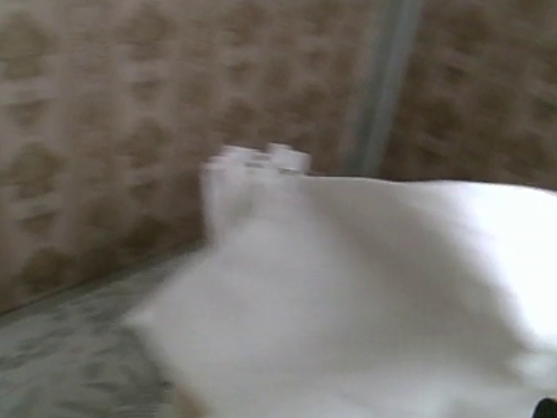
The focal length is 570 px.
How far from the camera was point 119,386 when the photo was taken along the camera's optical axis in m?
0.571

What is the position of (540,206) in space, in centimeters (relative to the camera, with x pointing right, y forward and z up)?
(6.6, 14.8, 0.0)

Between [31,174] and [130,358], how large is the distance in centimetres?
22.7

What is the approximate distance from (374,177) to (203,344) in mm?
840

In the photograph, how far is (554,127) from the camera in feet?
2.545

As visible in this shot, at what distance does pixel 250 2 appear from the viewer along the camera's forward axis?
0.701m

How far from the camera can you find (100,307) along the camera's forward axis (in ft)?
2.172

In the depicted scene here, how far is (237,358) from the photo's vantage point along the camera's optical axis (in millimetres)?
209

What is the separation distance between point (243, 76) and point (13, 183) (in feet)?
1.055

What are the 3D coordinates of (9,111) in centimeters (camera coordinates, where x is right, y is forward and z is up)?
(-26.8, 54.9, 9.7)

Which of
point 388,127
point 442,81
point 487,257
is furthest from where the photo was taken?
point 388,127

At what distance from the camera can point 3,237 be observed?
23.96 inches

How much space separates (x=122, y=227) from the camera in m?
0.724

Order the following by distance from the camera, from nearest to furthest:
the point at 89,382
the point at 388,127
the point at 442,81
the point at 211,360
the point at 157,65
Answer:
the point at 211,360, the point at 89,382, the point at 157,65, the point at 442,81, the point at 388,127

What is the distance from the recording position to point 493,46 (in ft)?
2.639

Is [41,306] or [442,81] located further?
[442,81]

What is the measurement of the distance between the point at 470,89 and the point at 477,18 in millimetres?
99

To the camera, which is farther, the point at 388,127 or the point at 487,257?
the point at 388,127

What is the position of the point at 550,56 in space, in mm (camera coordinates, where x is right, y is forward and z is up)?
(347, 754, 195)

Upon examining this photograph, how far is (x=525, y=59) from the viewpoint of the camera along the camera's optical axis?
778 millimetres

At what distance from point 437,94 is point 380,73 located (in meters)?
0.098

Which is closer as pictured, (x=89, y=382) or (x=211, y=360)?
(x=211, y=360)

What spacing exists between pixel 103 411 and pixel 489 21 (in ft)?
2.281
